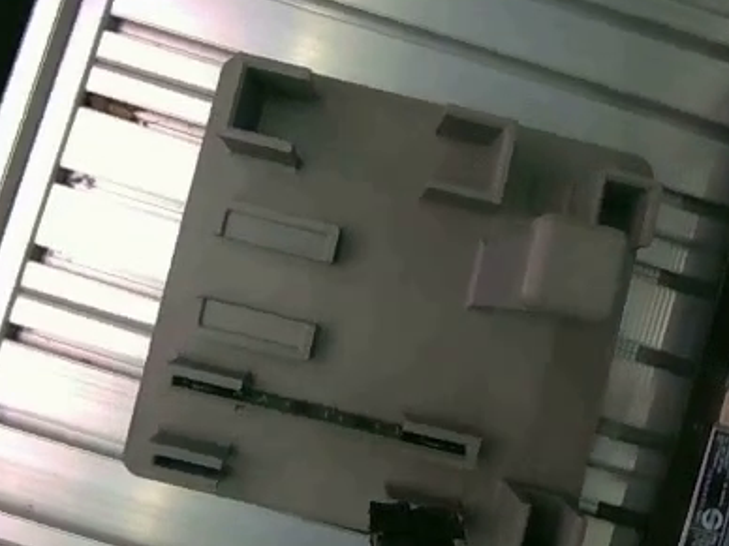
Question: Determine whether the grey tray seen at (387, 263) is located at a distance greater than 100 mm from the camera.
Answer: yes

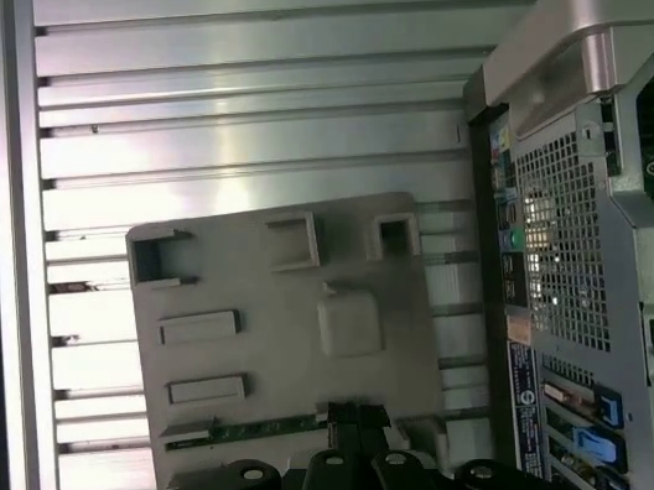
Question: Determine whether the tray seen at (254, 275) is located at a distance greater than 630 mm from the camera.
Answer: no

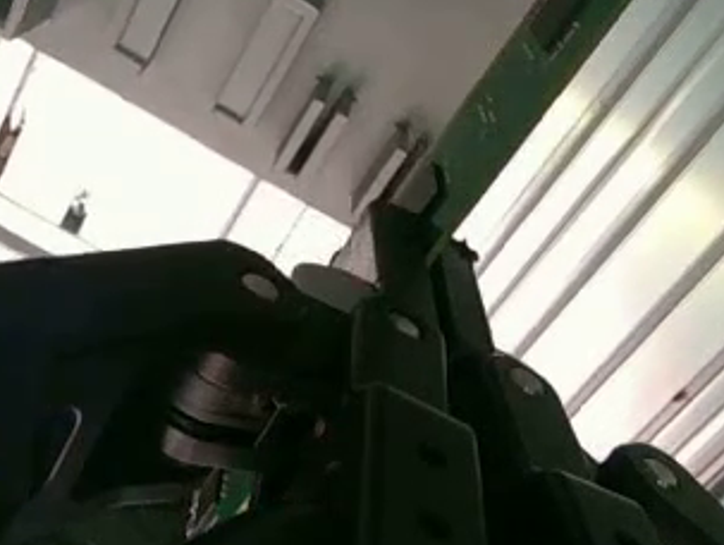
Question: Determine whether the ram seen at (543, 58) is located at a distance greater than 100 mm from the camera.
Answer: yes

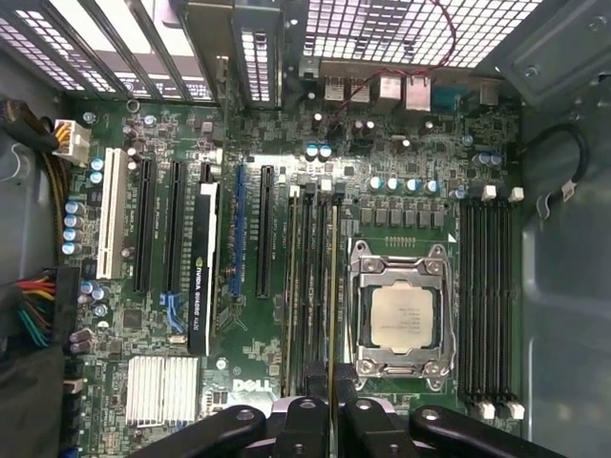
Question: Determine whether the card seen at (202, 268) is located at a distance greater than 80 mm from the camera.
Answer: yes

